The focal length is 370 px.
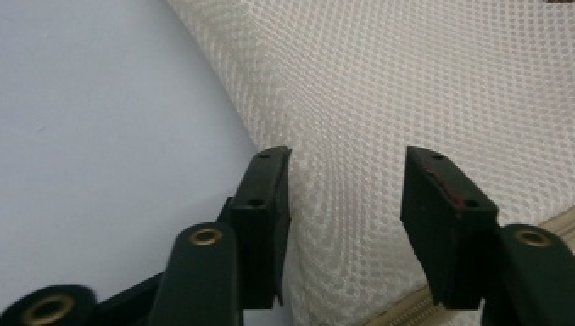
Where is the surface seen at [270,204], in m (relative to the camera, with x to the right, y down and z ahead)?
(-0.003, 0.009, 0.076)

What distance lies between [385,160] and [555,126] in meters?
0.078

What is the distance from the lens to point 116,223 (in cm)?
13.4

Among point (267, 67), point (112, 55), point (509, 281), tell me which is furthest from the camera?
point (112, 55)

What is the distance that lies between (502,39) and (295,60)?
104 mm

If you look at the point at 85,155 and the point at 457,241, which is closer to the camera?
the point at 457,241

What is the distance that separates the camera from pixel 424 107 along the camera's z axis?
0.515 ft

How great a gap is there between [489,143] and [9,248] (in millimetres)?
182

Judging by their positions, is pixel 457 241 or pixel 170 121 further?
pixel 170 121

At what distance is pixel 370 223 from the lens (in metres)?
0.117

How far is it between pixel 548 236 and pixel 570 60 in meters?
0.138

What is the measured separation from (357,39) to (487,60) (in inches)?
2.52

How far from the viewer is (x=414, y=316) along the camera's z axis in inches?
3.68

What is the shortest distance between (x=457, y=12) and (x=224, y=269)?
0.597 feet

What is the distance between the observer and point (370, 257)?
4.21 inches

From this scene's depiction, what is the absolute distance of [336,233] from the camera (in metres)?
0.111

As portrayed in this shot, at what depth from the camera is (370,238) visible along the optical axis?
0.112 m

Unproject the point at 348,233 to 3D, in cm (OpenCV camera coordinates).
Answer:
(1.9, 2.2, 11.3)

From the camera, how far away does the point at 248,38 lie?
6.02 inches

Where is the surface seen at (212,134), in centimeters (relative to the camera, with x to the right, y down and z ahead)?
(-3.0, -1.1, 15.1)

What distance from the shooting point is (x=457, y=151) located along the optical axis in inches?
5.61

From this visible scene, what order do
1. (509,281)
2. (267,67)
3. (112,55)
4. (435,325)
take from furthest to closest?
1. (112,55)
2. (267,67)
3. (435,325)
4. (509,281)

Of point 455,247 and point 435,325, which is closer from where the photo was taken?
point 455,247
